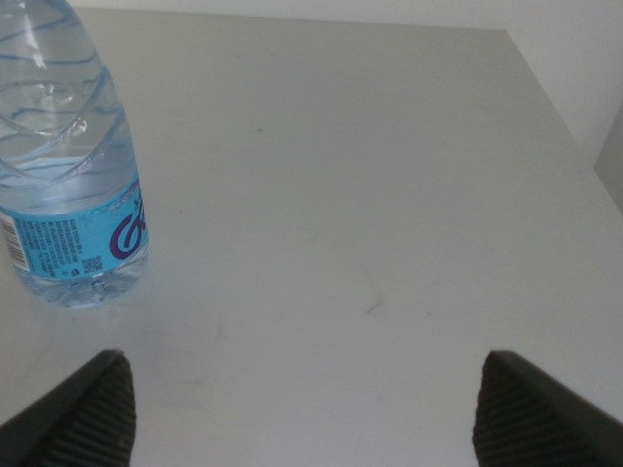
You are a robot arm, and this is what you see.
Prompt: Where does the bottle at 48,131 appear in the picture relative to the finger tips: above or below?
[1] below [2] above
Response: [2] above

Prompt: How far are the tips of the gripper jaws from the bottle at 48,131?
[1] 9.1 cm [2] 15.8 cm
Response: [2] 15.8 cm

